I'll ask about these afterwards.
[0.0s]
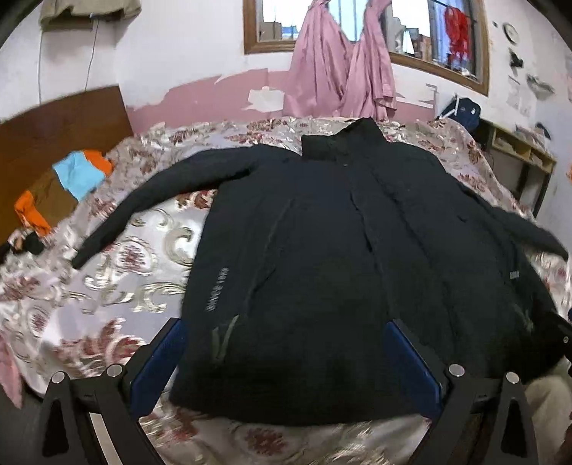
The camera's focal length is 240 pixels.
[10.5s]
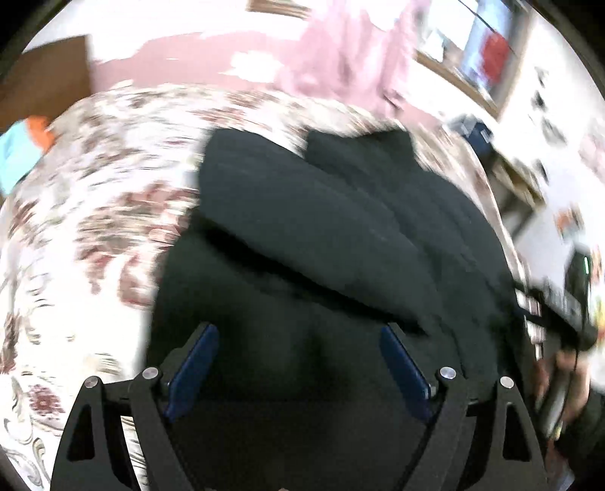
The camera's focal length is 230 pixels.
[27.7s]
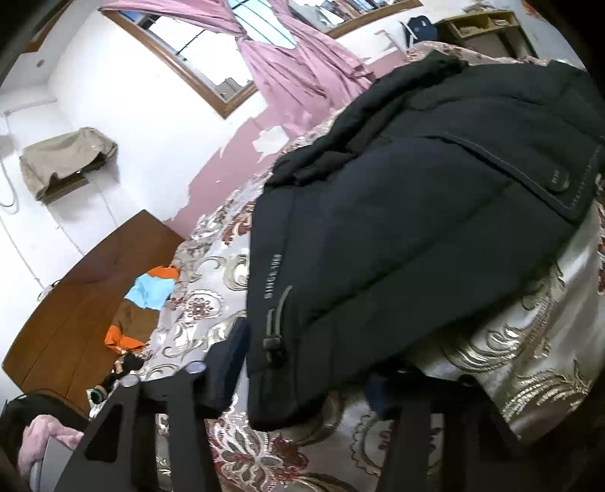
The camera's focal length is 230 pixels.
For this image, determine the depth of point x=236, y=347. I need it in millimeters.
Point x=236, y=347 sits about 92 mm away.
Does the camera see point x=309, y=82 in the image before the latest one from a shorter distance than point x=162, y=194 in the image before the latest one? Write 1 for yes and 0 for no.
0
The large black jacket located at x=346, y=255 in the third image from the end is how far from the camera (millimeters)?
Roughly 250 mm.
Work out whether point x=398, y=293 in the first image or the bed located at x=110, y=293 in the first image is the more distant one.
The bed located at x=110, y=293 in the first image is the more distant one.
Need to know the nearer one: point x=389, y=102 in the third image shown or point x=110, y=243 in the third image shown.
Point x=389, y=102 in the third image shown, I think.
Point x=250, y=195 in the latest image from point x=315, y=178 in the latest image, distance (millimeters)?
It's about 387 mm.
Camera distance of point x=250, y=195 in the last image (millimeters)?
Somewhere near 672 mm.
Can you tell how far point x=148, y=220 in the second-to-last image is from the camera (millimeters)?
Roughly 190 mm from the viewpoint.
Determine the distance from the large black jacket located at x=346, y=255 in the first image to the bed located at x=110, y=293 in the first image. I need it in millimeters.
About 302 mm, straight-line.
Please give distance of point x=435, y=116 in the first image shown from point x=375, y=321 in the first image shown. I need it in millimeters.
My estimate is 1695 mm.
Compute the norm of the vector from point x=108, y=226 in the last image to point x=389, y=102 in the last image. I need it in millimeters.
Around 1561 mm, point to point.
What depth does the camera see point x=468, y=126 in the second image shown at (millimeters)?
Point x=468, y=126 in the second image shown sits about 949 mm away.
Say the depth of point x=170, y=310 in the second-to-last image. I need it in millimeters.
Approximately 148 mm.
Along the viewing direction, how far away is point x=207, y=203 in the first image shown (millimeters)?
Estimated at 375 mm.
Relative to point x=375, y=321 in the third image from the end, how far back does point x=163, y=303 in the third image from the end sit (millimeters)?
The gap is 70 mm.
